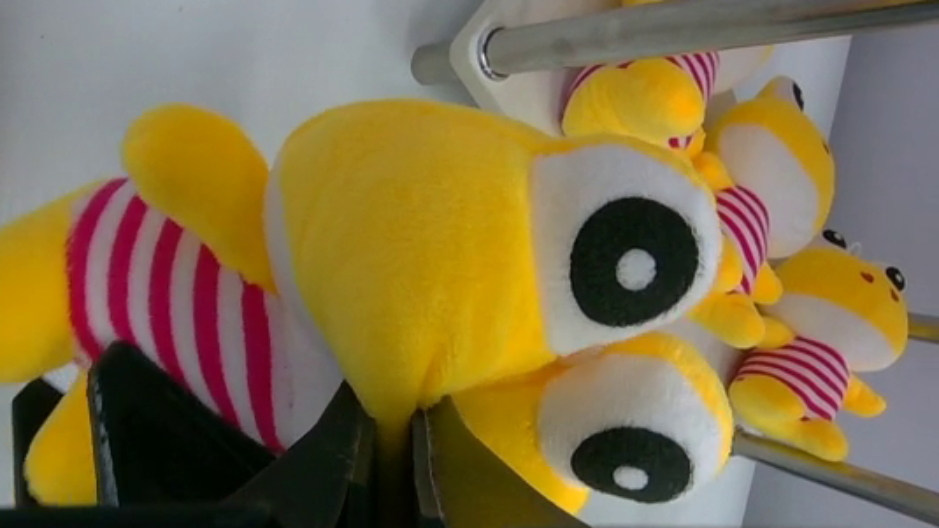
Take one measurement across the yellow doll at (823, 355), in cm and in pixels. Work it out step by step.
Real size ≈ 16.9 cm
Endpoints: (789, 442), (862, 260)
Size in pixels = sqrt((862 - 789)^2 + (442 - 260)^2) = 196 px
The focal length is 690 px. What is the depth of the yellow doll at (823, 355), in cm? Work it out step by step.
Depth = focal length * real size / size in pixels = 690 * 16.9 / 196 = 59.5 cm
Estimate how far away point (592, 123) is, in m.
0.398
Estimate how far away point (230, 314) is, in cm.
15.4
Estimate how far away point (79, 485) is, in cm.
19.8
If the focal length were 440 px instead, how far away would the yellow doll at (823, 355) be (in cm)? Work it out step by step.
Depth = focal length * real size / size in pixels = 440 * 16.9 / 196 = 37.9 cm
